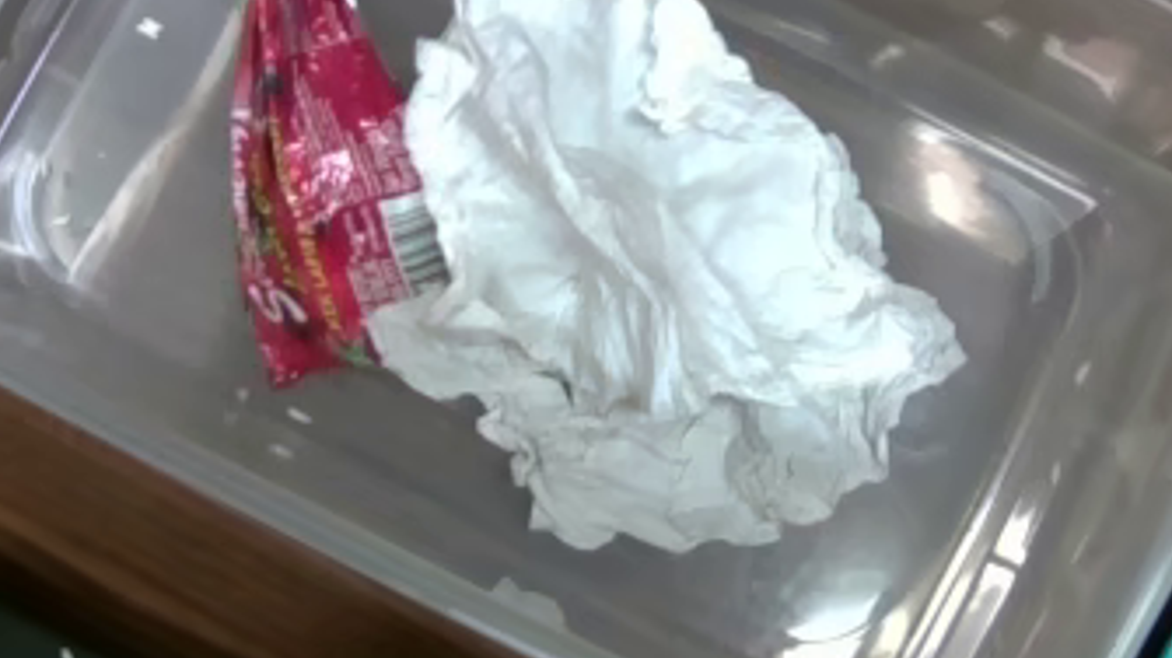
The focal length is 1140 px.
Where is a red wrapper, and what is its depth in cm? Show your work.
Position in the image: (337, 232)
Edges: (233, 121), (393, 82)
Size in pixels = sqrt((393 - 233)**2 + (121 - 82)**2) = 165 px
Physical size ~ 4.3 cm
Distance = focal length * physical size / size in pixels = 1140 * 4.3 / 165 = 29.7 cm
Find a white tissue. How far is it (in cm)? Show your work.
Position in the image: (687, 344)
Edges: (420, 42), (838, 499)
Size in pixels = sqrt((838 - 420)**2 + (499 - 42)**2) = 619 px
Physical size ~ 16.4 cm
Distance = focal length * physical size / size in pixels = 1140 * 16.4 / 619 = 30.2 cm
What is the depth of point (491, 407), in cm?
30.6
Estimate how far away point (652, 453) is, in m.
0.298
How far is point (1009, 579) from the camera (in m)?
0.317
